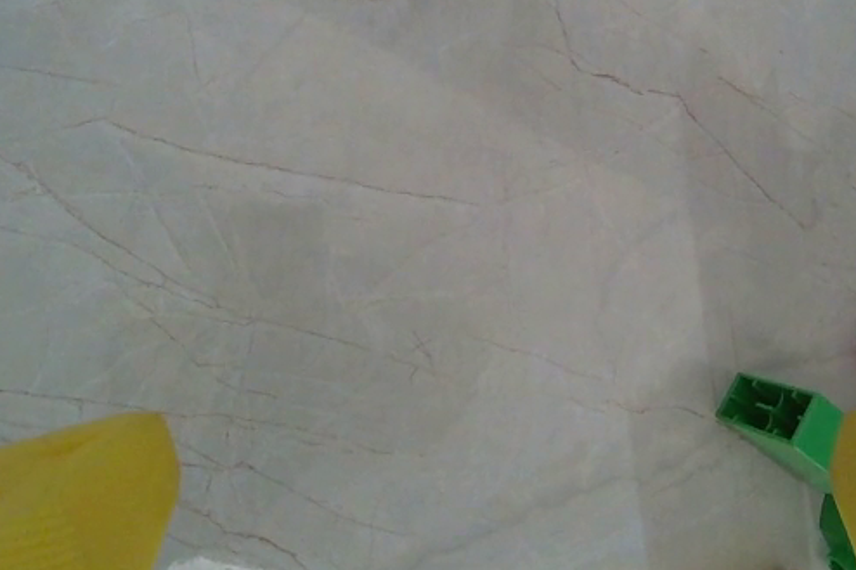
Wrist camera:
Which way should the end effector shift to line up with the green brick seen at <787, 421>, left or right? right
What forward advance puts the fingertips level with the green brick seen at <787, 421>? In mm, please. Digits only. 69
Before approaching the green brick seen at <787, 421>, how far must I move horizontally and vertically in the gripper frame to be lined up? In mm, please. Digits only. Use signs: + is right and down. 78, 64
